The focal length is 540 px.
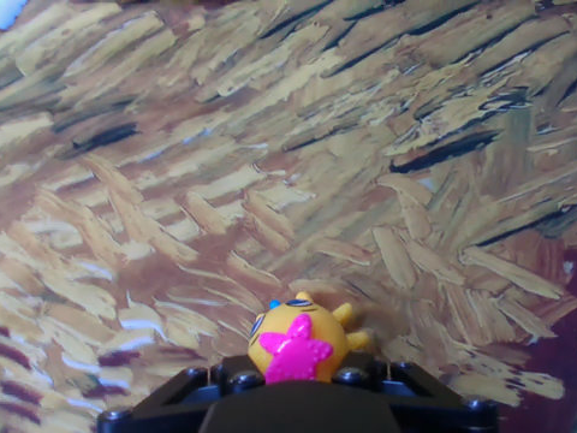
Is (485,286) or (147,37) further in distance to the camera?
(147,37)

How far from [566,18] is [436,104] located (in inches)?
3.50

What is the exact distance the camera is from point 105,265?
1.046 ft

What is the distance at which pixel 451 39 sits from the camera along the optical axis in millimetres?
313

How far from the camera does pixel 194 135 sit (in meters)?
0.32

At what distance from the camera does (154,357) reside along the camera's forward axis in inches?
12.24

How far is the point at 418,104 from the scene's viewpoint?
311 mm

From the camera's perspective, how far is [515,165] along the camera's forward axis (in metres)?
0.30

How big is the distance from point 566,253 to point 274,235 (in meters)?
0.16

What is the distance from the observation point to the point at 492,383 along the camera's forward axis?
29.1cm

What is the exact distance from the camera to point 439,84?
0.31 metres

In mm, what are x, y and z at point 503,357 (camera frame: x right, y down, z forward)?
(116, 76, 292)

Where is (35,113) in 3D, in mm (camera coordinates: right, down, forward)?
(-151, -61, 331)

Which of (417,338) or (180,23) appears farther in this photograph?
(180,23)

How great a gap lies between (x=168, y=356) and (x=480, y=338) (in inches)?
6.81

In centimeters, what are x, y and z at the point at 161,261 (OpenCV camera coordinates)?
(-7.3, 2.6, 31.6)

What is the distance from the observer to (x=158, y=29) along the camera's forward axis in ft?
1.08

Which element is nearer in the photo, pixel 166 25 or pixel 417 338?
pixel 417 338

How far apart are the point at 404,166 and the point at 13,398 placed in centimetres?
25.8

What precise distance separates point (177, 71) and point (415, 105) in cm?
14.2

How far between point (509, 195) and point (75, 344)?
0.26 metres
